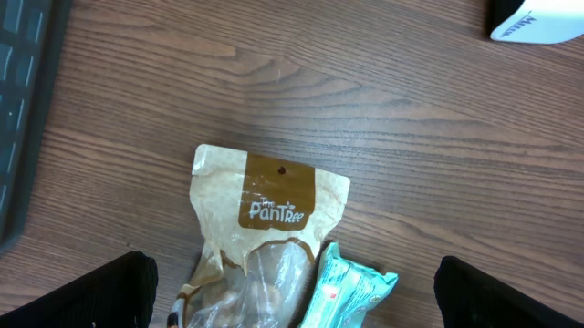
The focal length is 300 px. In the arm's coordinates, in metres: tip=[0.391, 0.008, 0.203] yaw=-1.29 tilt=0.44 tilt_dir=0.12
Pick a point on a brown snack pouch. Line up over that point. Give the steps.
Brown snack pouch: at (268, 200)
Spot straight below the gripper: (277, 200)
Offset right in the image: about -0.008 m
Offset up in the image: about 0.000 m
Image right, in the arm's axes = (cos(yaw), sin(yaw)) = (cos(-1.29), sin(-1.29)) = (0.277, -0.961)
Image up, in the arm's axes = (-sin(yaw), cos(yaw)) = (0.961, 0.277)
Move = offset right * image right + offset up * image up = -0.008 * (0.277, -0.961) + 0.000 * (0.961, 0.277) = (-0.002, 0.008) m
Target = tip + move = (0.391, 0.008) + (-0.002, 0.008) = (0.389, 0.016) m
Length of the move = sqrt((-0.002)^2 + 0.008^2) = 0.008 m
Already lined up (within 0.02 m)? 0.008 < 0.02, so yes
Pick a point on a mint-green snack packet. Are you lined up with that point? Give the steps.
Mint-green snack packet: at (353, 287)
Spot straight below the gripper: (277, 200)
Offset right in the image: about 0.071 m
Offset up in the image: about -0.083 m
Image right, in the arm's axes = (cos(yaw), sin(yaw)) = (cos(-1.29), sin(-1.29)) = (0.277, -0.961)
Image up, in the arm's axes = (-sin(yaw), cos(yaw)) = (0.961, 0.277)
Move = offset right * image right + offset up * image up = 0.071 * (0.277, -0.961) + (-0.083) * (0.961, 0.277) = (-0.060, -0.091) m
Target = tip + move = (0.391, 0.008) + (-0.060, -0.091) = (0.331, -0.083) m
Length of the move = sqrt((-0.060)^2 + (-0.091)^2) = 0.109 m
Lined up (within 0.02 m)? 0.109 >= 0.02, so no
